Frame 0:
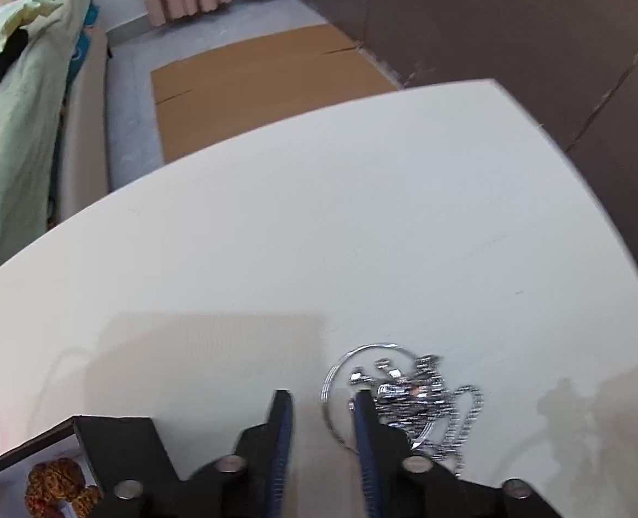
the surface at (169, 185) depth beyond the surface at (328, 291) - 27 millimetres
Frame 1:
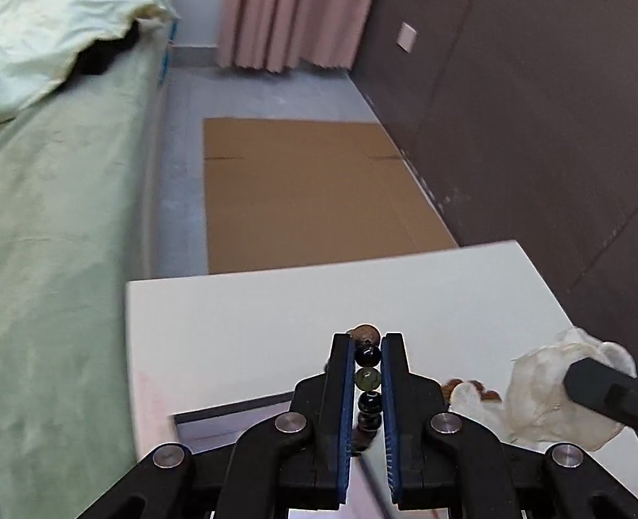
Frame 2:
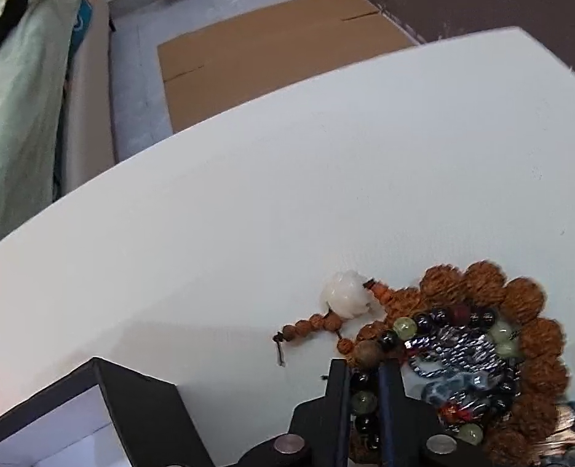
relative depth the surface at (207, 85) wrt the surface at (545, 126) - 780 millimetres
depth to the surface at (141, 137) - 908 millimetres
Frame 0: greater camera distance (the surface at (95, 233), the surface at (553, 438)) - The surface at (95, 233)
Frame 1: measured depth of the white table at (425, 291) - 389 millimetres
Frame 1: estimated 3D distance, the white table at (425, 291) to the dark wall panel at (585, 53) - 688 millimetres
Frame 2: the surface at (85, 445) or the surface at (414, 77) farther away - The surface at (414, 77)
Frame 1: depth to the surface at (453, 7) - 998 millimetres
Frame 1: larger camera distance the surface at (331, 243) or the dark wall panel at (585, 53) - The surface at (331, 243)
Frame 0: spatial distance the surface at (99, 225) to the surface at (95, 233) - 6 millimetres
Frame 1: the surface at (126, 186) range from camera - 436 millimetres
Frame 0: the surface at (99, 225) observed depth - 172 millimetres
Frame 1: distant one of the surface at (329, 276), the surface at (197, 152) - The surface at (197, 152)
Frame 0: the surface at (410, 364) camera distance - 142 millimetres
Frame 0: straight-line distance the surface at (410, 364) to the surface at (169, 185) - 164 millimetres
